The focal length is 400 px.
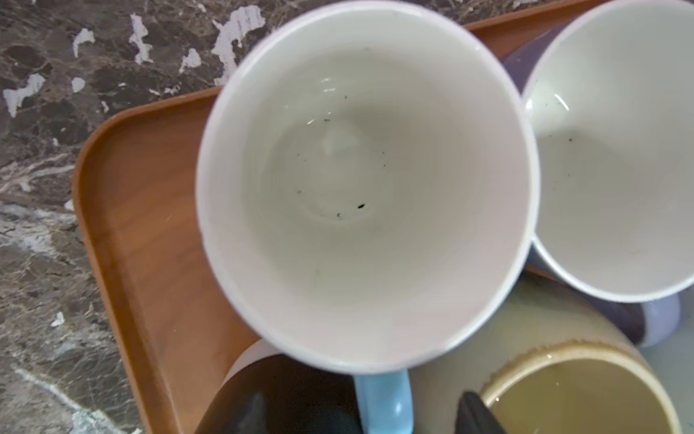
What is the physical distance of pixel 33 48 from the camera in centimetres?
17.7

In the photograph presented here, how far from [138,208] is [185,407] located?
95 millimetres

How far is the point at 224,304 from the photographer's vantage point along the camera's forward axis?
0.200 meters

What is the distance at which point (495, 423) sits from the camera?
0.274 ft

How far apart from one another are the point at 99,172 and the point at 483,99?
168mm

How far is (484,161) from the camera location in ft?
0.354

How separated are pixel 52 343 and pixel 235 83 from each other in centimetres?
18.1

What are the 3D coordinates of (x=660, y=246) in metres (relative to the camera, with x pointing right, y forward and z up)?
(0.111, 0.138, -0.009)

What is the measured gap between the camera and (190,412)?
8.13 inches

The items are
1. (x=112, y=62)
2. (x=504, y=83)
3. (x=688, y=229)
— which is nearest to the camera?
(x=504, y=83)

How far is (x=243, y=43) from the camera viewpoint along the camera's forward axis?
0.607 feet

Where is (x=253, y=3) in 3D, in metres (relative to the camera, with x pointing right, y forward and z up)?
(-0.044, 0.183, 0.095)

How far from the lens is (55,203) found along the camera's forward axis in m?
0.188

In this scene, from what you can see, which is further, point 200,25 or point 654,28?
point 200,25

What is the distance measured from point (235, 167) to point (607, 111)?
0.162 m

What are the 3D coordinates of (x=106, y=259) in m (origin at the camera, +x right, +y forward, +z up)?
(-0.108, 0.185, -0.017)

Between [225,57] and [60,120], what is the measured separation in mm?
79

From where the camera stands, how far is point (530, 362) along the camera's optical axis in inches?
4.82

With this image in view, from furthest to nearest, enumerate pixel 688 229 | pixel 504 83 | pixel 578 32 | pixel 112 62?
1. pixel 112 62
2. pixel 688 229
3. pixel 578 32
4. pixel 504 83

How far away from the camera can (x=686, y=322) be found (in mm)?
151

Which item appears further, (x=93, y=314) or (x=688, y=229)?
(x=93, y=314)

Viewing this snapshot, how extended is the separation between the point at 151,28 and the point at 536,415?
0.240 metres

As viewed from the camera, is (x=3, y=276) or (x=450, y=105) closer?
(x=450, y=105)
